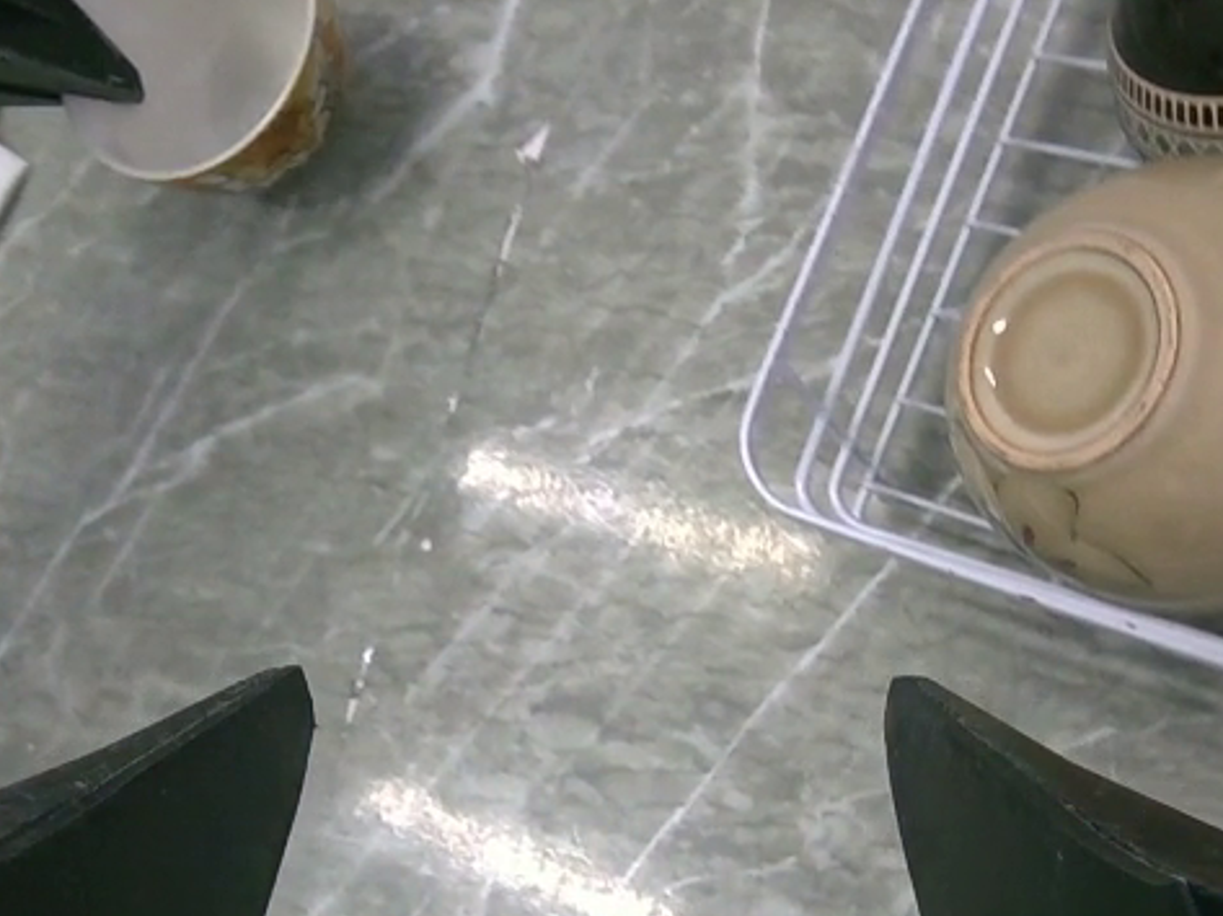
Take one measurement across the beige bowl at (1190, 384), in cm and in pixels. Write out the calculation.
Real size: about 10.3 cm
Edges: (1190, 159), (1190, 611)
Size in pixels = 611 - 159 = 452 px
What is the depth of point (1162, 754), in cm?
30.2
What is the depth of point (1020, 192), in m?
0.339
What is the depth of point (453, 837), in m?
0.370
